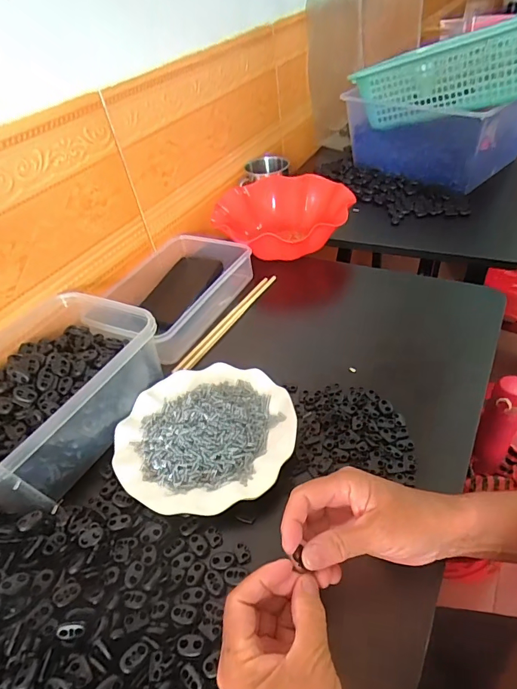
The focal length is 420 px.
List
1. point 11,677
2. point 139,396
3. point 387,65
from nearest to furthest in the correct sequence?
1. point 11,677
2. point 139,396
3. point 387,65

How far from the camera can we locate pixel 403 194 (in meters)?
0.818

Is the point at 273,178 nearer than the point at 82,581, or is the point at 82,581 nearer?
the point at 82,581

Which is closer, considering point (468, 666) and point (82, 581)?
point (82, 581)

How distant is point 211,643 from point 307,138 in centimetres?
110.3

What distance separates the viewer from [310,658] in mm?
219

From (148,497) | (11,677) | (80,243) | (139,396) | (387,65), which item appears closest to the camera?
(11,677)

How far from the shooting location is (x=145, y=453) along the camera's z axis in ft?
1.377

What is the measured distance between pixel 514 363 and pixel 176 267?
1.276m

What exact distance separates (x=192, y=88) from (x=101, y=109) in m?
0.193

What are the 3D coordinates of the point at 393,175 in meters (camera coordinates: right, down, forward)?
(0.274, -0.327, 0.867)

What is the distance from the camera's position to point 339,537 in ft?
0.891

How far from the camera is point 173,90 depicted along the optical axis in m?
0.674

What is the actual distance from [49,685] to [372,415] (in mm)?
347

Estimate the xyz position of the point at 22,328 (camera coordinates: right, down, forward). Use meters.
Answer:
(-0.274, -0.012, 0.519)

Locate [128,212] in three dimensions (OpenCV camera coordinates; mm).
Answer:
(-180, -180, 640)

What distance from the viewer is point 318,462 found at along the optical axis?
40.1 cm

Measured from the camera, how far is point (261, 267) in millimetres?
683

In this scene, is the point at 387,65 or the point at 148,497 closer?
the point at 148,497

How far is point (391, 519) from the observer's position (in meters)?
0.264

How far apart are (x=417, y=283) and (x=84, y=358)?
46.5cm

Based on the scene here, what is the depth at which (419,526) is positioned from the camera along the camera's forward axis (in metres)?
0.262

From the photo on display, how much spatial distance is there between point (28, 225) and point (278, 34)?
2.196 feet
